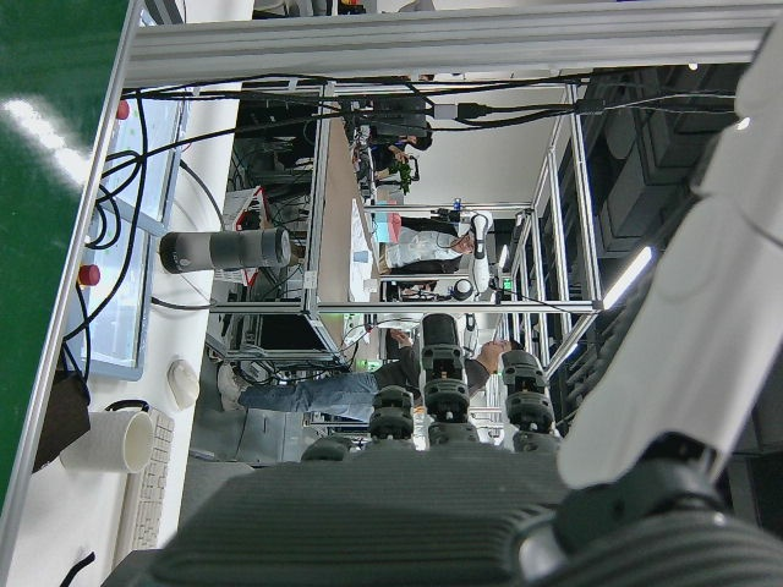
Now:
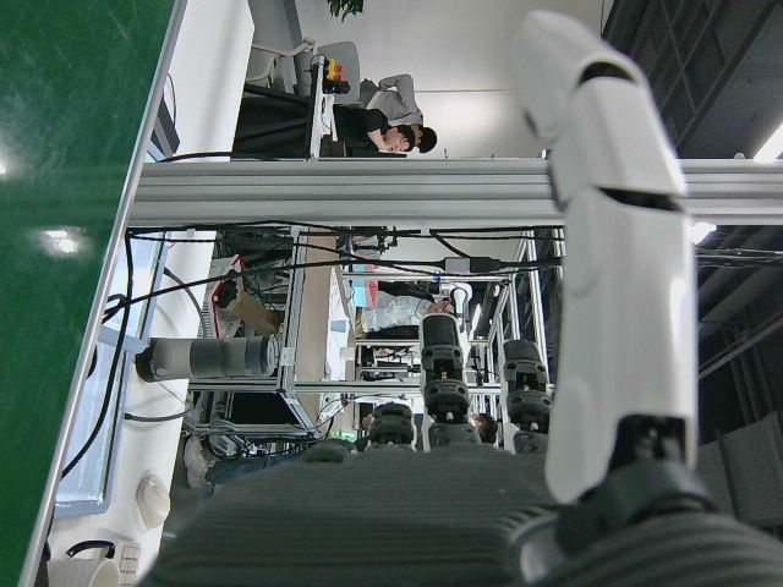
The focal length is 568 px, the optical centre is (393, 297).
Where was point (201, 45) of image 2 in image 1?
out of view
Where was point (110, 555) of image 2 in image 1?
[144, 410]
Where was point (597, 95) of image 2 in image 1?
out of view
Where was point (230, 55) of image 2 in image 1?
out of view
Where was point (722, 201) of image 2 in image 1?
[699, 36]
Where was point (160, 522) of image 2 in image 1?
[192, 403]
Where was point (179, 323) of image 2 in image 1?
[200, 224]
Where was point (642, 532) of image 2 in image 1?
on the gripper
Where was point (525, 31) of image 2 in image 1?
out of view
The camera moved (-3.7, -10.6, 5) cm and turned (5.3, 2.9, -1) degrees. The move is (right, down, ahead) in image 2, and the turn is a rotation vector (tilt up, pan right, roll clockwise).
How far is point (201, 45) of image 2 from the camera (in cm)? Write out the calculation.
Same point in image 1: out of view, so can't triangulate
Estimated depth ~ 126.8 cm
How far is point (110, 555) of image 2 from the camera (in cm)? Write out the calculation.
Same point in image 1: (144, 410)
Lens distortion: small
With the camera's turn undone = (144, 410) rotated by (-5.3, -2.9, 1) degrees = (100, 464)
Disparity in y = 464 - 555 = -91 px
Pixels from centre = 464 - 297 = 167 px
Depth = (focal length * move down - pixels from centre * move ahead) / disparity = (568 * (-10.6) - 167 * 5) / (-91) = (-6020.8 - 835) / (-91) = -6855.8 / (-91) = 75.3 cm
